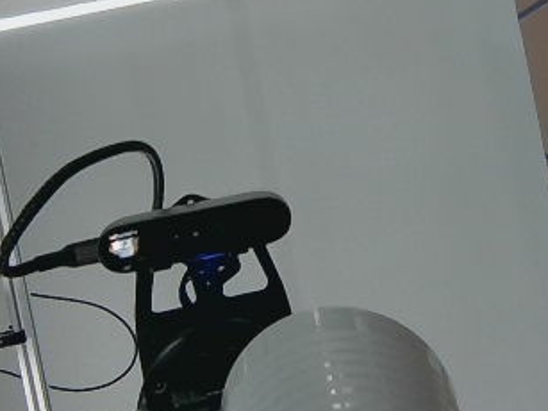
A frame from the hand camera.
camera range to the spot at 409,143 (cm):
185
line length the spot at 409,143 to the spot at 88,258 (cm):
151
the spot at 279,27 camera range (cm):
185
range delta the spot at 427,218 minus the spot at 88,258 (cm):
146
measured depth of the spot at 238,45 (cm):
186
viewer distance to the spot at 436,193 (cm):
186
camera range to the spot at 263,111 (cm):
187
